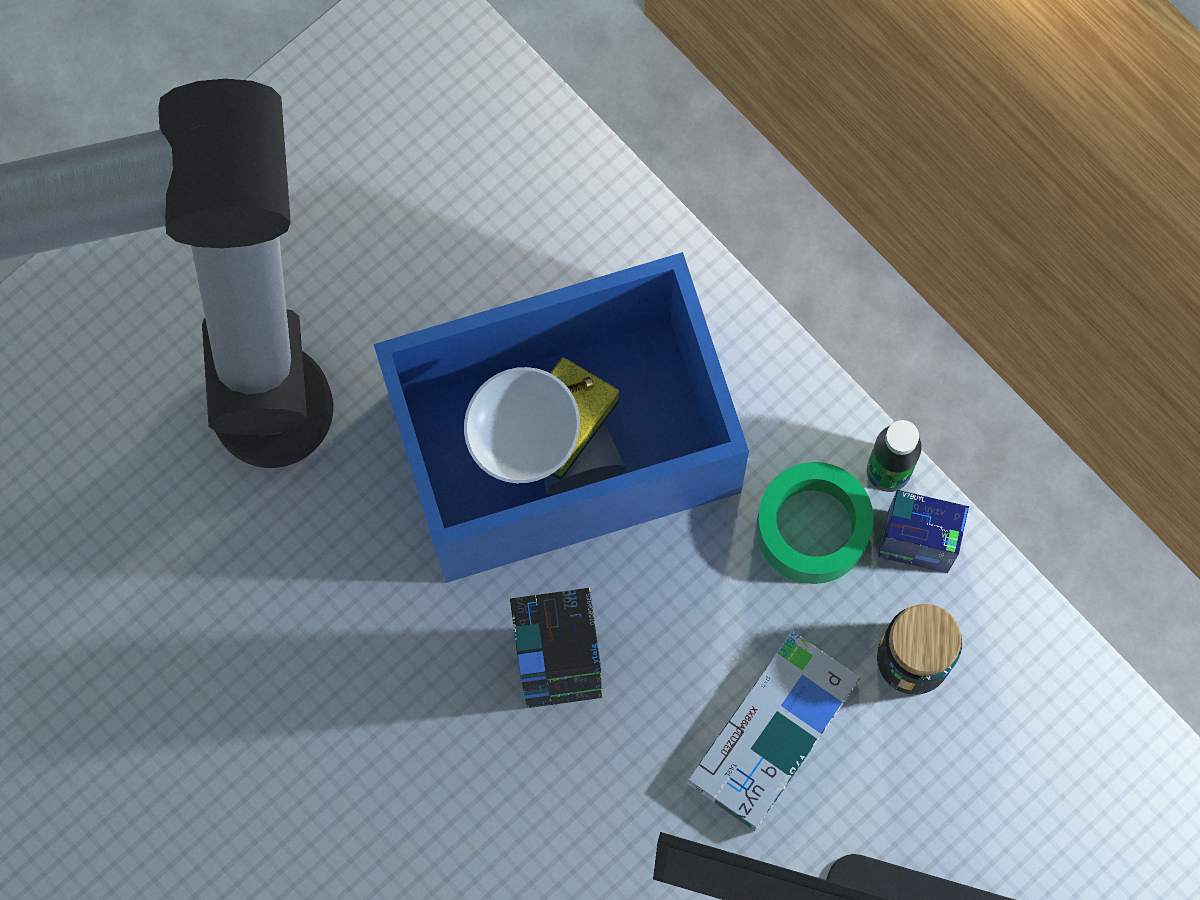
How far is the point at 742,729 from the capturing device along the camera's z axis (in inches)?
100.95

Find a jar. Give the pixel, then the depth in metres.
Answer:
[919,649], 2.498 metres

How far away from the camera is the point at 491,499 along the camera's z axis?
2.647m

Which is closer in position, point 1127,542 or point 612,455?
point 612,455

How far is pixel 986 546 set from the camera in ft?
8.644

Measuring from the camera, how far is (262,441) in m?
2.630

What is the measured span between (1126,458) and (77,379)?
4.272 feet

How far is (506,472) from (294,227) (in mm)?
378

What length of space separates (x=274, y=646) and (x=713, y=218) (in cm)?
111.6

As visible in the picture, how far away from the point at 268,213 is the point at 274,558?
72.2 centimetres

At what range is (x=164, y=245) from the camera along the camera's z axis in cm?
271.6

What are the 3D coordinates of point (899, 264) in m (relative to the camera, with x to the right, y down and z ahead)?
(0.381, -0.236, 3.460)

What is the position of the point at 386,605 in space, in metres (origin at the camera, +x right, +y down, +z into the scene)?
(-0.206, 0.150, 2.625)

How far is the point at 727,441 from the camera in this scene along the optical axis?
251.3 cm

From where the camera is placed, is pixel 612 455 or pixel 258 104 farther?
pixel 612 455

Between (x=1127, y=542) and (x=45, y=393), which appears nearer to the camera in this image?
(x=45, y=393)

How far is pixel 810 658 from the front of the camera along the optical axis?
8.465 ft

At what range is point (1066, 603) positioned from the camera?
2.620 meters
